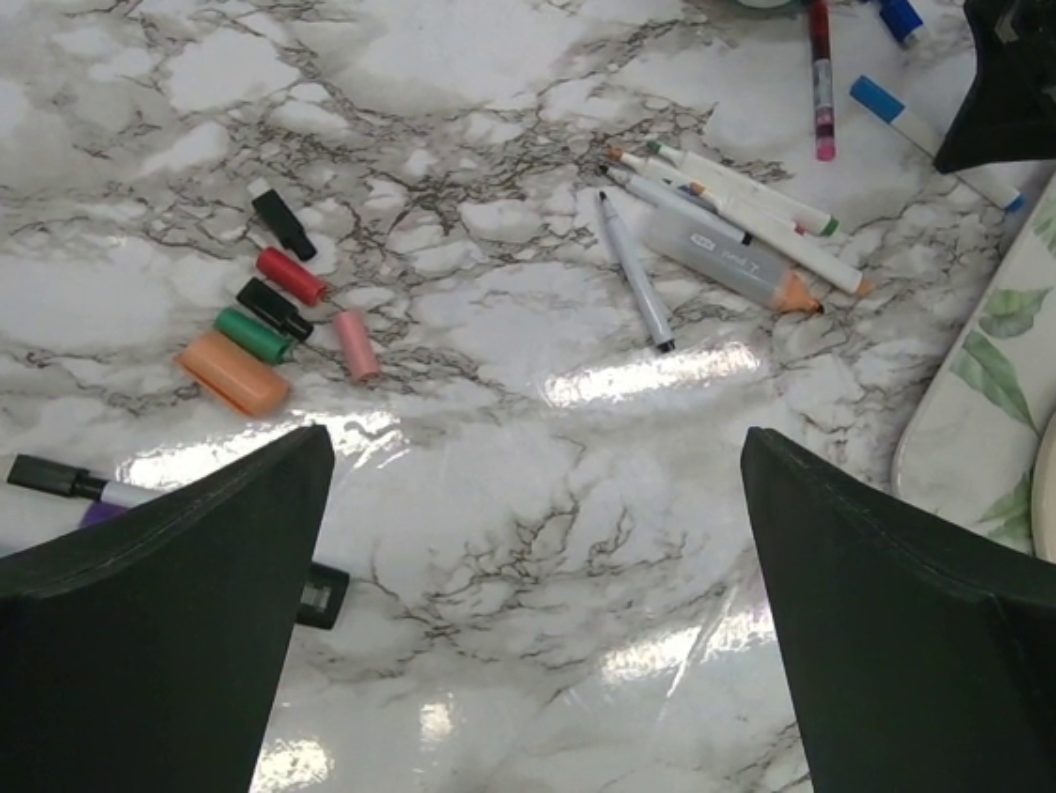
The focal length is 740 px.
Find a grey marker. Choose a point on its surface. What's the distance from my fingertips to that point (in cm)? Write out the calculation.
Where the fingertips would meet: pixel (535, 444), depth ≈ 14.9 cm
Grey marker: pixel (651, 305), depth ≈ 36.4 cm
Ahead = object depth - fingertip depth = 36.4 - 14.9 = 21.5 cm
Right of the fingertips ≈ 4.8 cm
Down from the fingertips ≈ -4.1 cm
Total distance = √(ahead² + right² + down²) = √(21.5² + 4.8² + (-4.1)²) = 22.4 cm
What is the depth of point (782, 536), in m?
0.124
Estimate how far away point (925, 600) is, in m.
0.075
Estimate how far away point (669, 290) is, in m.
0.376
